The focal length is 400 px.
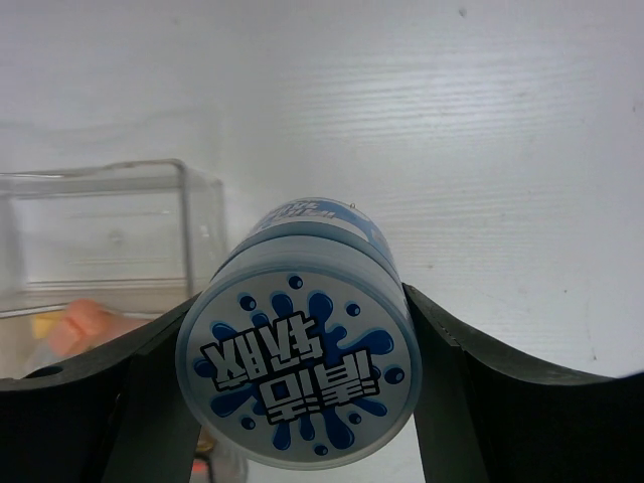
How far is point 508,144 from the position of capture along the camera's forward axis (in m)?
0.240

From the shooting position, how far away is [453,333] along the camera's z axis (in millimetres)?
95

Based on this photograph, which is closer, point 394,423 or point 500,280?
point 394,423

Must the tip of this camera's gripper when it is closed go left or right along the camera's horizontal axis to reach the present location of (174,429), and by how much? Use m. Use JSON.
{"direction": "left", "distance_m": 0.032}

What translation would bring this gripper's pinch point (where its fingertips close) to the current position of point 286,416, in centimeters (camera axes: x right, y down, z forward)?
(-0.4, 2.5, -4.8)

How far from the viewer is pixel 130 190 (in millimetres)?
262

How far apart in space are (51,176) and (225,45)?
14.6 cm

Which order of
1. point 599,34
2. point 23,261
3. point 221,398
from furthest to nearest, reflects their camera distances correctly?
point 23,261 > point 599,34 > point 221,398

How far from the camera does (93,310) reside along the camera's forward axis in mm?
217

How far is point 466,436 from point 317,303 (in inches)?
1.59

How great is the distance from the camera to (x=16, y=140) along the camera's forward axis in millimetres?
262

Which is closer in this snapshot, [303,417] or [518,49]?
[303,417]

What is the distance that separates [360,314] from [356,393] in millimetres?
22

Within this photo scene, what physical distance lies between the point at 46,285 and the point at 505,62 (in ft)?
1.099

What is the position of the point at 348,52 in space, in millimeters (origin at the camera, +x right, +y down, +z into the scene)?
(15, -116, 238)

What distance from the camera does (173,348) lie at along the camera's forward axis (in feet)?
0.323

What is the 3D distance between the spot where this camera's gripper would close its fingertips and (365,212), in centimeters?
11.5

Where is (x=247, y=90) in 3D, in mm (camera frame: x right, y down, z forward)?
(-48, -96, 246)

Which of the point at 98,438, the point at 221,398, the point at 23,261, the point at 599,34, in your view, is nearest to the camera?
the point at 98,438

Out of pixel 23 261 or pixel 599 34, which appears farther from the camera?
pixel 23 261

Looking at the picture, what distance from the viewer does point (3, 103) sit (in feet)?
0.848

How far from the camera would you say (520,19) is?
22.8 cm

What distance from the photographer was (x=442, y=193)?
9.75 inches

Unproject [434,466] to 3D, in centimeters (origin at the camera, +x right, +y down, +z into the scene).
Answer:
(2.8, 5.5, 9.9)

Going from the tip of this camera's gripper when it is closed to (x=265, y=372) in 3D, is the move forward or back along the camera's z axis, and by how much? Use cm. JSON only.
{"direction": "back", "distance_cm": 5.1}

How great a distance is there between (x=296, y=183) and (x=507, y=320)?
163mm

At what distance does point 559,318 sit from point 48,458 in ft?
0.905
